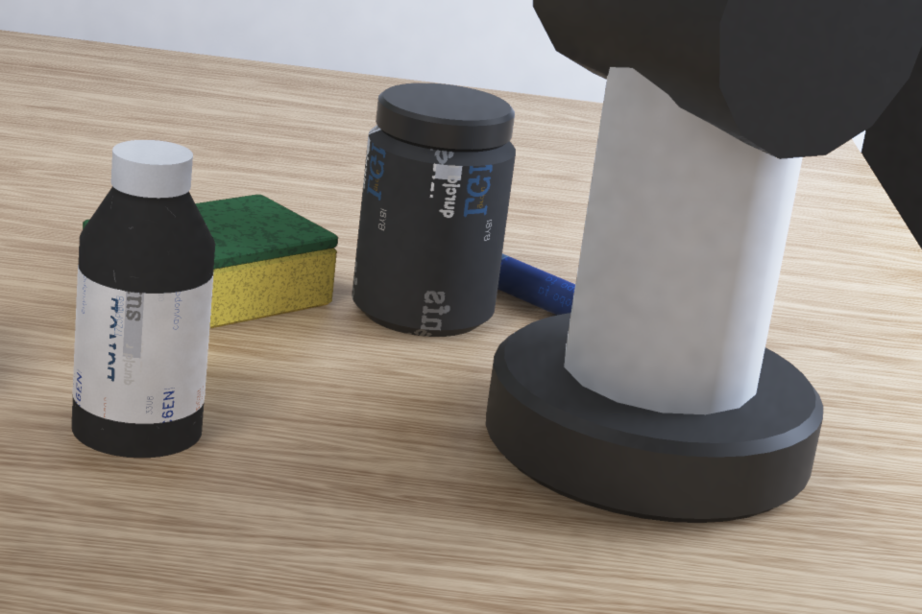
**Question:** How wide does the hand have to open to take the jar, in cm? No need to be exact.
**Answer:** About 7 cm

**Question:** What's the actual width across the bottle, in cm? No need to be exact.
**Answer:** About 5 cm

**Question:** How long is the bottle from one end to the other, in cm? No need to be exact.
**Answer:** About 12 cm

